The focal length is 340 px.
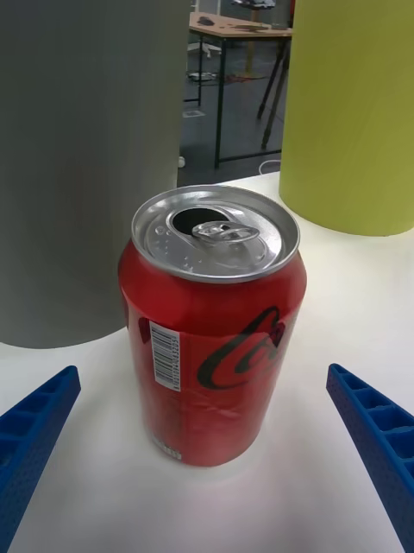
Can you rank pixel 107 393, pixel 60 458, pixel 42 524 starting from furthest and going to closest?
pixel 107 393
pixel 60 458
pixel 42 524

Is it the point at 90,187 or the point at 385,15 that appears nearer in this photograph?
the point at 90,187

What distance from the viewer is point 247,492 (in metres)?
0.159

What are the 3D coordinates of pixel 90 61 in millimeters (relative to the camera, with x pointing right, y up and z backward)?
(-42, 79, -123)

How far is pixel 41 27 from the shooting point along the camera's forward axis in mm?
108

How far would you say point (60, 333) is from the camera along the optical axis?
20.8 cm

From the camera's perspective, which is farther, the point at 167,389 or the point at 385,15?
the point at 385,15

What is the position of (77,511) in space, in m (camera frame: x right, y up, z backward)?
(-0.057, -0.104, -0.150)

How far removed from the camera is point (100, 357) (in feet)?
0.698

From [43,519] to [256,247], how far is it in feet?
0.491

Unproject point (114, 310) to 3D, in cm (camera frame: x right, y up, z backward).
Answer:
(-5.8, -2.1, -21.6)

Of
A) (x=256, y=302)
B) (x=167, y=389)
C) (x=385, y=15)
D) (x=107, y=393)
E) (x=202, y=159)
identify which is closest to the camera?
(x=256, y=302)

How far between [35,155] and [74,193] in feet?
0.076

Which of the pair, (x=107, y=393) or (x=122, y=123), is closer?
(x=122, y=123)

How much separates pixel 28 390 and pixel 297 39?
32.6 centimetres

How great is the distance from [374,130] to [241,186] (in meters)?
0.166

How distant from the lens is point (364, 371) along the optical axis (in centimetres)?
21.5

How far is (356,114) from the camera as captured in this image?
0.267m

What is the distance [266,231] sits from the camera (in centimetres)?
11.3

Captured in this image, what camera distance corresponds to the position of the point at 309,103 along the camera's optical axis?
289 millimetres

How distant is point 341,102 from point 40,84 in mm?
235

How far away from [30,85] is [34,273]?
0.089m

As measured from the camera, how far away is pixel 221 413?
0.128 m
